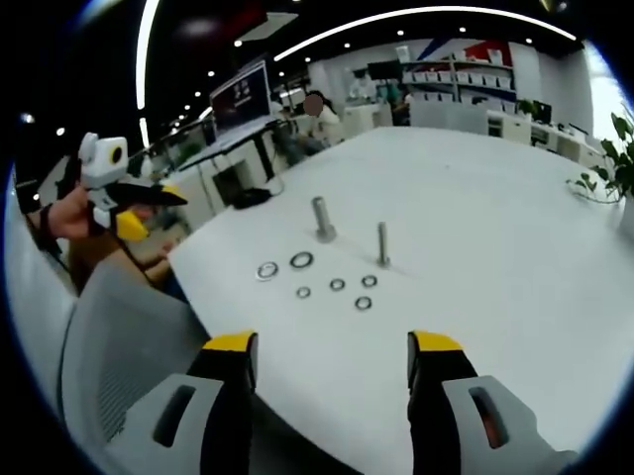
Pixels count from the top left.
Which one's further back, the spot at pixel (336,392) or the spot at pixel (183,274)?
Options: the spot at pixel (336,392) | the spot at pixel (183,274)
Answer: the spot at pixel (183,274)
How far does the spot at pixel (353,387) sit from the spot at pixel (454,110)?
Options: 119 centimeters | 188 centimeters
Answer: 119 centimeters
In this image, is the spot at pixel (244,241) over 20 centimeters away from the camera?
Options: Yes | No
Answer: Yes
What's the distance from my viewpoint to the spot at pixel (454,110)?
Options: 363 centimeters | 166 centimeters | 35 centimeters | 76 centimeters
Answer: 76 centimeters
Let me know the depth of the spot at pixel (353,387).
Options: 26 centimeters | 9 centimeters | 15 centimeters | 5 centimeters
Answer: 15 centimeters
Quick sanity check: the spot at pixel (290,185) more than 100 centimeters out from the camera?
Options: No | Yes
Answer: No
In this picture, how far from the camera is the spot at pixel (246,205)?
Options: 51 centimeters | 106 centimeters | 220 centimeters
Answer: 51 centimeters
